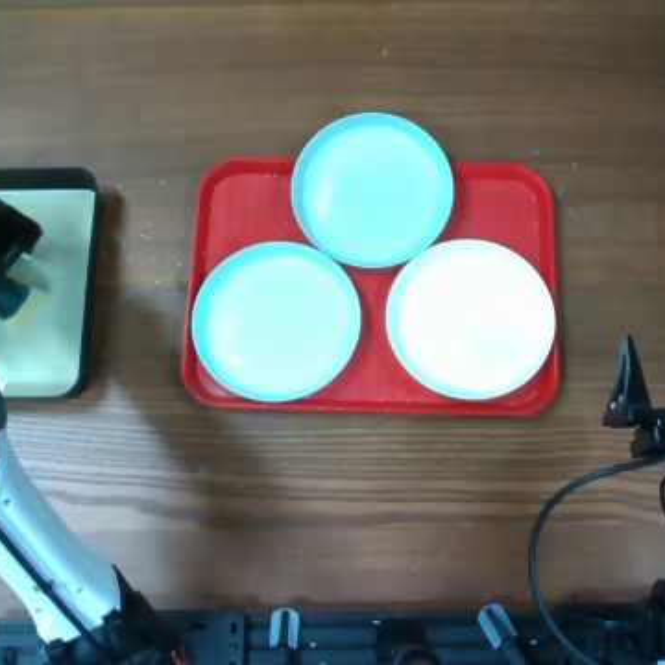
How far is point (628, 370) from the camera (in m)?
0.713
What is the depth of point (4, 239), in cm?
86.0
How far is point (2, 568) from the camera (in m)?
0.607
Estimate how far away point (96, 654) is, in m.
0.678
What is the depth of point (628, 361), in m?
0.720
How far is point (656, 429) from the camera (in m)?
0.679
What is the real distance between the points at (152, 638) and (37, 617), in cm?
10.6
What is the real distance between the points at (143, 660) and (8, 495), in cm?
23.6
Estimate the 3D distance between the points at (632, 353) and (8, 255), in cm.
61.5
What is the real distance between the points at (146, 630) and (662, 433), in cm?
45.4
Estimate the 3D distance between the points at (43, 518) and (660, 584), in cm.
50.7
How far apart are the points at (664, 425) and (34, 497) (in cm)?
49.2
